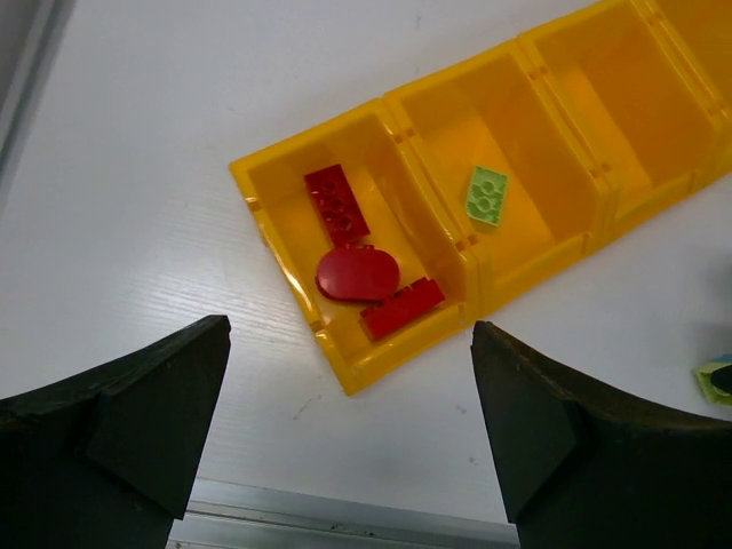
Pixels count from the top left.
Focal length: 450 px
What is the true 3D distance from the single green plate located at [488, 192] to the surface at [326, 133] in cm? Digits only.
15.2
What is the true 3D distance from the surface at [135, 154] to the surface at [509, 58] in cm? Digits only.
30.8
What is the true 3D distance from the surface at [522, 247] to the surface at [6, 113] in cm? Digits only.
45.2
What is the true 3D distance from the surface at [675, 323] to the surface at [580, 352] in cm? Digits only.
9.9
